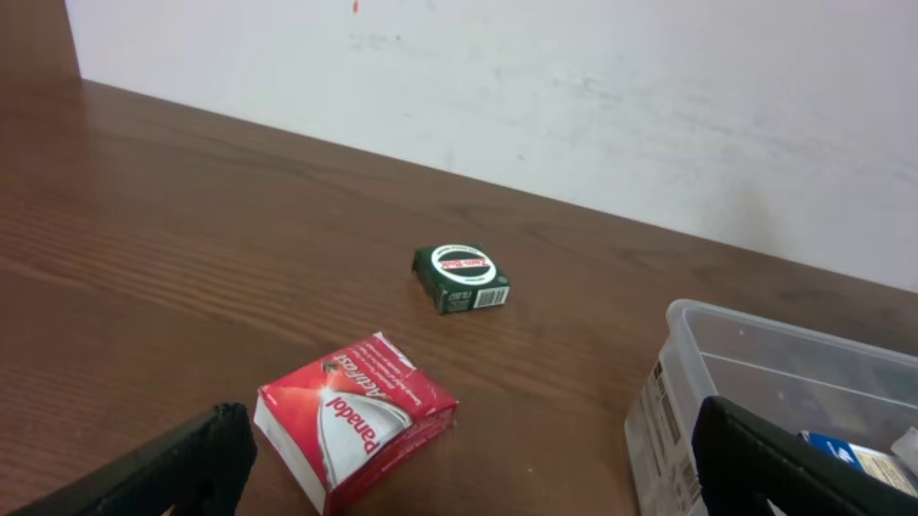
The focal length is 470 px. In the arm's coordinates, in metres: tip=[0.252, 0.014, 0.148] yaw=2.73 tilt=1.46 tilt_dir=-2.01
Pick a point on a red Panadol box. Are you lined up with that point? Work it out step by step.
Red Panadol box: at (355, 409)
Going straight down, the gripper lands: below the picture
Error right in the picture: about -0.025 m
Error up in the picture: about 0.099 m
Picture right, in the arm's axes = (cos(yaw), sin(yaw)) = (cos(2.73), sin(2.73)) = (-0.916, 0.400)
Picture up, in the arm's axes = (-sin(yaw), cos(yaw)) = (-0.400, -0.916)
Move = error right * picture right + error up * picture up = -0.025 * (-0.916, 0.400) + 0.099 * (-0.400, -0.916) = (-0.017, -0.101) m
New position = tip + move = (0.252, 0.014) + (-0.017, -0.101) = (0.235, -0.087) m
Distance to move = sqrt((-0.017)^2 + (-0.101)^2) = 0.102 m
Lined up (within 0.02 m)? 0.102 >= 0.02, so no
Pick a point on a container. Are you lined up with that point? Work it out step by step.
Container: at (829, 386)
Going straight down, the gripper lands: below the picture
Error right in the picture: about 0.265 m
Error up in the picture: about 0.143 m
Picture right, in the arm's axes = (cos(yaw), sin(yaw)) = (cos(2.73), sin(2.73)) = (-0.916, 0.400)
Picture up, in the arm's axes = (-sin(yaw), cos(yaw)) = (-0.400, -0.916)
Move = error right * picture right + error up * picture up = 0.265 * (-0.916, 0.400) + 0.143 * (-0.400, -0.916) = (-0.300, -0.025) m
New position = tip + move = (0.252, 0.014) + (-0.300, -0.025) = (-0.048, -0.011) m
Distance to move = sqrt((-0.300)^2 + (-0.025)^2) = 0.301 m
Lined up (within 0.02 m)? 0.301 >= 0.02, so no
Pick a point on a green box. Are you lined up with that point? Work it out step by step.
Green box: at (464, 280)
Going straight down, the gripper lands: below the picture
Error right in the picture: about 0.035 m
Error up in the picture: about 0.244 m
Picture right, in the arm's axes = (cos(yaw), sin(yaw)) = (cos(2.73), sin(2.73)) = (-0.916, 0.400)
Picture up, in the arm's axes = (-sin(yaw), cos(yaw)) = (-0.400, -0.916)
Move = error right * picture right + error up * picture up = 0.035 * (-0.916, 0.400) + 0.244 * (-0.400, -0.916) = (-0.130, -0.210) m
New position = tip + move = (0.252, 0.014) + (-0.130, -0.210) = (0.122, -0.196) m
Distance to move = sqrt((-0.130)^2 + (-0.210)^2) = 0.247 m
Lined up (within 0.02 m)? 0.247 >= 0.02, so no
